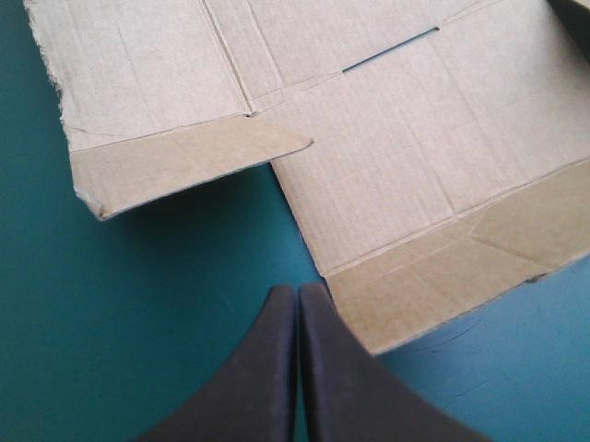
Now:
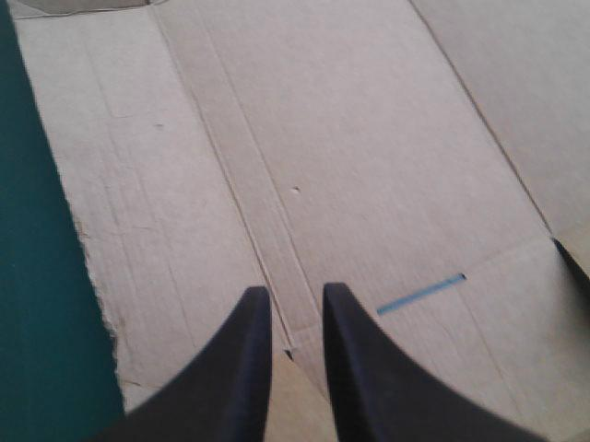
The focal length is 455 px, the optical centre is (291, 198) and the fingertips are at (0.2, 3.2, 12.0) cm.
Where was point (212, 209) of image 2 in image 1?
out of view
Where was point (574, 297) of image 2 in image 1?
[559, 37]
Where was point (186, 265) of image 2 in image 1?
[137, 30]
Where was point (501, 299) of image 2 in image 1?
[478, 46]
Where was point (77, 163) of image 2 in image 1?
out of view
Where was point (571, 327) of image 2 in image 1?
[554, 65]
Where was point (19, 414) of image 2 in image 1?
out of view
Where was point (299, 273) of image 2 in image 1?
[260, 42]
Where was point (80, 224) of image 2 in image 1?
out of view
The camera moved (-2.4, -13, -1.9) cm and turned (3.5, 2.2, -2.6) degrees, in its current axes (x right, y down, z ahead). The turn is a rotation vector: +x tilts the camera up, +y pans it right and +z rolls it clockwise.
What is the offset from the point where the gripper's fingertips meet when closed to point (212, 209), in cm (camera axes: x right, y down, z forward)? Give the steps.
Match in image 1: out of view, so can't triangulate
Depth ~ 30.9 cm
Right of the camera = (x - centre x) * depth / focal length = (212 - 291) * 30.9 / 455 = -5.4 cm
Down from the camera = (y - centre y) * depth / focal length = (209 - 198) * 30.9 / 455 = 0.7 cm
From the fingertips = (right, down, depth) - fingertips = (-5.4, 0.7, 30.9) - (0.2, 3.2, 12.0) = (-5.6, -2.5, 18.9) cm
Between the fingers? no
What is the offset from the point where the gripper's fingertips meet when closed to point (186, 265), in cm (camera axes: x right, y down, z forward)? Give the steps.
Match in image 1: (137, 30)
Lens distortion: small
Without the rotation = (137, 30) rotated by (-3.5, -2.2, 2.6) degrees = (128, 52)
Disparity in y = 52 - 265 = -213 px
Pixels from centre = 52 - 198 = -146 px
Depth = (focal length * move down - pixels from centre * move ahead) / disparity = (455 * (-13) - (-146) * (-1.9)) / (-213) = (-5915 - 277.4) / (-213) = -6192.4 / (-213) = 29.1 cm
Right of the camera = (x - centre x) * depth / focal length = (186 - 291) * 29.1 / 455 = -6.7 cm
Down from the camera = (y - centre y) * depth / focal length = (265 - 198) * 29.1 / 455 = 4.3 cm
From the fingertips = (right, down, depth) - fingertips = (-6.7, 4.3, 29.1) - (0.2, 3.2, 12.0) = (-6.9, 1.1, 17.1) cm
Between the fingers? no
